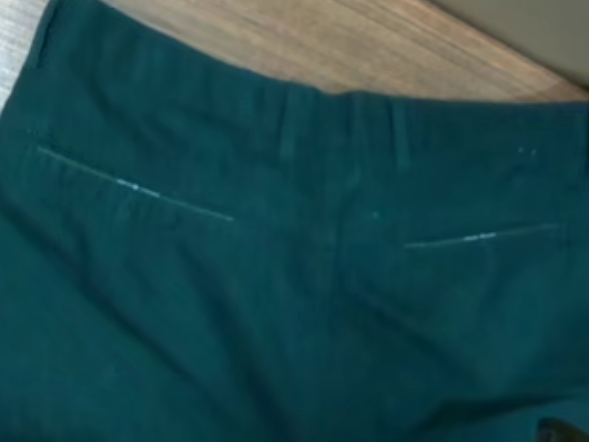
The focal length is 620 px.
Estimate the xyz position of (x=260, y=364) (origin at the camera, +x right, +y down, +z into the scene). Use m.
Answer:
(-0.022, 0.091, 0.389)

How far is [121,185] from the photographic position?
1.218 ft

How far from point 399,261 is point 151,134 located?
0.19 m

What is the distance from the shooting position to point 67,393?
349mm

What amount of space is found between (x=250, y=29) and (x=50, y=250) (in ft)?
0.64

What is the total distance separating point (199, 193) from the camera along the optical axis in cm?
38.8

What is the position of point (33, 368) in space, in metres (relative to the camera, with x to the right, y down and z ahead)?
(-0.152, 0.086, 0.345)

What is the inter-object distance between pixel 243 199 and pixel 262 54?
9.9 cm

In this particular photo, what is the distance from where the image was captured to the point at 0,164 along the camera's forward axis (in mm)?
348

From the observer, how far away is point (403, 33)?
44.8 centimetres

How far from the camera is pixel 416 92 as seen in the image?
1.470 ft

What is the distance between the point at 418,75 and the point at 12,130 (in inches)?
10.86

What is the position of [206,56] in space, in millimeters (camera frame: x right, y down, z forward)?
(-57, -106, 396)

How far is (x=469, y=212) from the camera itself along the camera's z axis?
0.45 meters

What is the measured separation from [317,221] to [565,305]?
0.20 meters

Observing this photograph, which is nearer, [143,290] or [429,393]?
[143,290]

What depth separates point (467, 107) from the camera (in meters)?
0.46

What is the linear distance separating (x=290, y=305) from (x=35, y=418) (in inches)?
6.63

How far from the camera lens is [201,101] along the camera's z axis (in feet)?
1.29

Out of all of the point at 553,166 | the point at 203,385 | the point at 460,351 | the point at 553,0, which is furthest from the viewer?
the point at 553,166

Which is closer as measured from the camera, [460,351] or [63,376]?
[63,376]

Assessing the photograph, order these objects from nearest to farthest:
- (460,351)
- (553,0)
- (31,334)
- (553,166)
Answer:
(31,334), (553,0), (460,351), (553,166)

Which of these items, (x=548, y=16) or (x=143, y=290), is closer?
(x=143, y=290)
